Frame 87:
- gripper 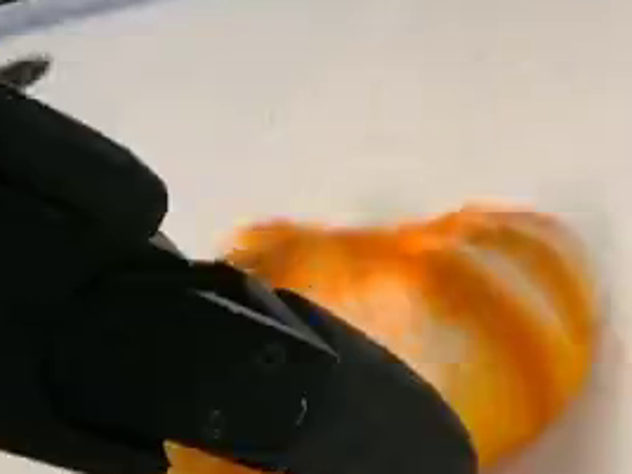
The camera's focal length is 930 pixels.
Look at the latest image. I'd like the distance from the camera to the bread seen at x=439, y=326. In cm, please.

Around 19 centimetres.

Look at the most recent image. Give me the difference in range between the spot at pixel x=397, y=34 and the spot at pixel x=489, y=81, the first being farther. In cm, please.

Approximately 5 centimetres.

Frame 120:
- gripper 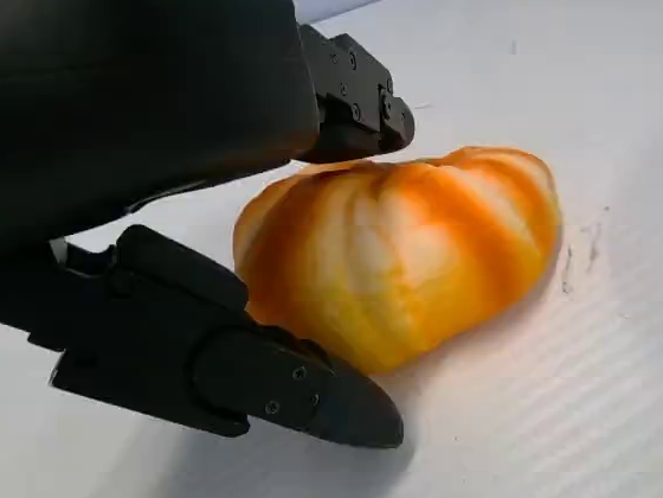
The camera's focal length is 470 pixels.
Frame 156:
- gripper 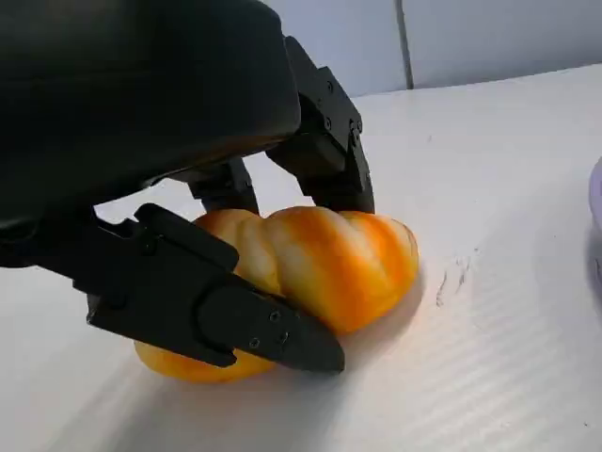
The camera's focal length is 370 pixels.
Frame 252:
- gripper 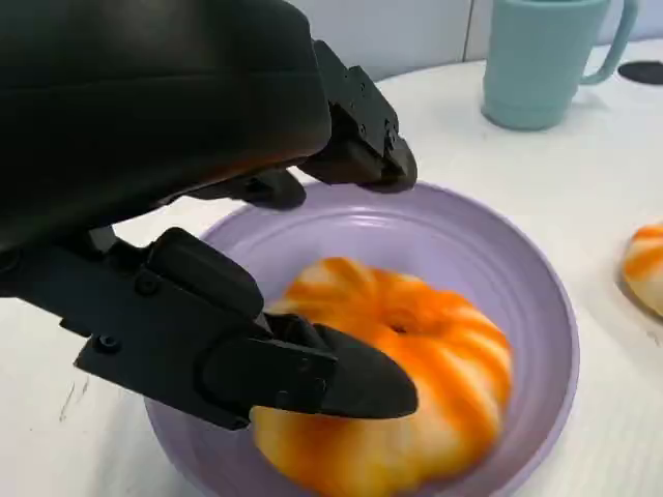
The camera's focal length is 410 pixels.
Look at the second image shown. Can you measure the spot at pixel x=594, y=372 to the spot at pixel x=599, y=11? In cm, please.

Roughly 22 centimetres in a straight line.

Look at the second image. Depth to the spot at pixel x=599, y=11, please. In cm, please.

Roughly 25 centimetres.

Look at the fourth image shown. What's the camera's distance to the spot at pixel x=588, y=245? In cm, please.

Around 23 centimetres.

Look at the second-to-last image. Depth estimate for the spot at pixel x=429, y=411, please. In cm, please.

Roughly 11 centimetres.

